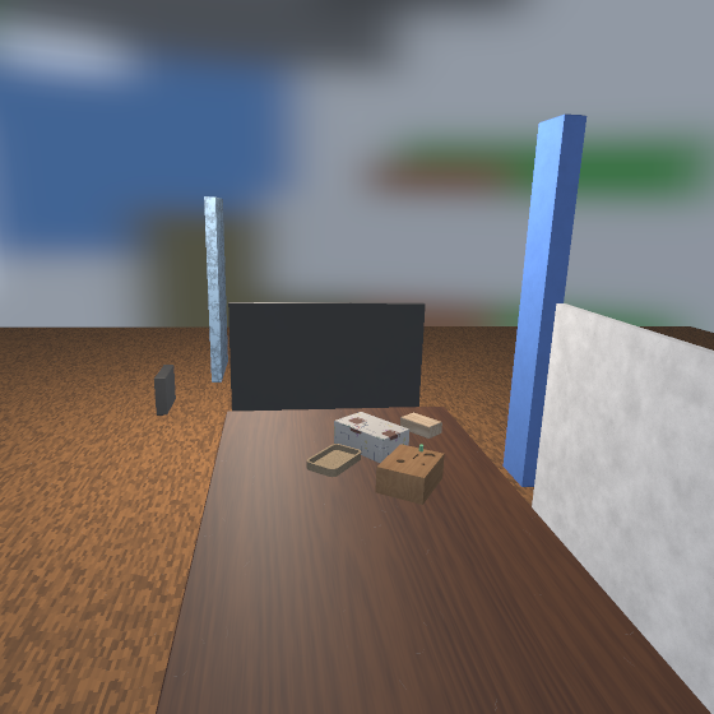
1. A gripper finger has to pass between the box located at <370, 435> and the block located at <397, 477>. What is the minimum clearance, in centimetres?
3.1 centimetres
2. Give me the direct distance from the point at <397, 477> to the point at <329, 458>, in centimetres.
18.9 centimetres
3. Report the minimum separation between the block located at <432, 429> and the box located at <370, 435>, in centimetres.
8.7 centimetres
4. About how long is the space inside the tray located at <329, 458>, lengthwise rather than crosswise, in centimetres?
9.6 centimetres
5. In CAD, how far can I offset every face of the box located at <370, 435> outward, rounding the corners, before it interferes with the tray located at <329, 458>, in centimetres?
0.9 centimetres
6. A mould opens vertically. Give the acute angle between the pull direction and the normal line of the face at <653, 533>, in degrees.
90°
